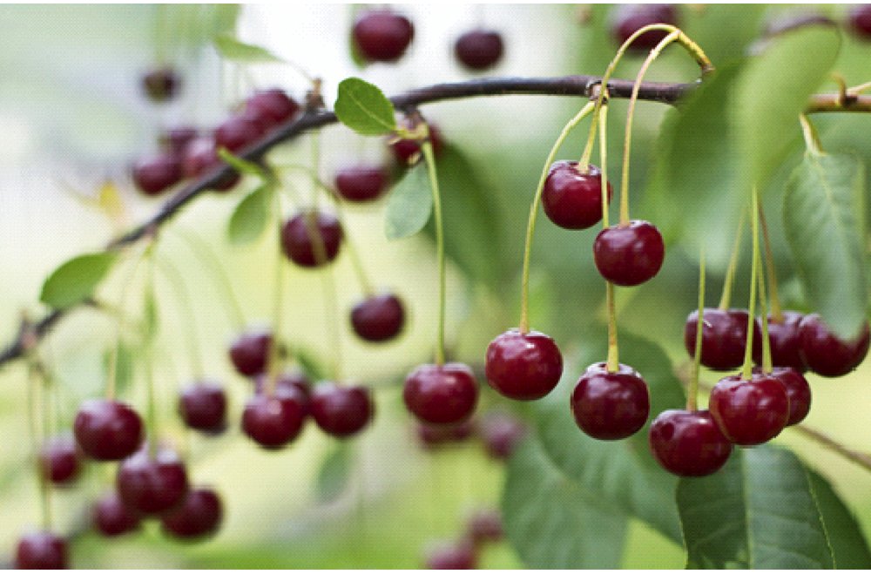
Q: Depth reading at the dark red cherry at (688, 442)? Round it.
A: 32cm
Q: Which lies at the greater depth: the serrated leaf at (830, 239) or the cherry stem at (536, 213)?
A: the cherry stem
Q: What's the distance from my viewpoint to the spot at pixel (613, 481)? Round it.
A: 40cm
Q: depth of the cherry at (610, 402)
Round it.
A: 32cm
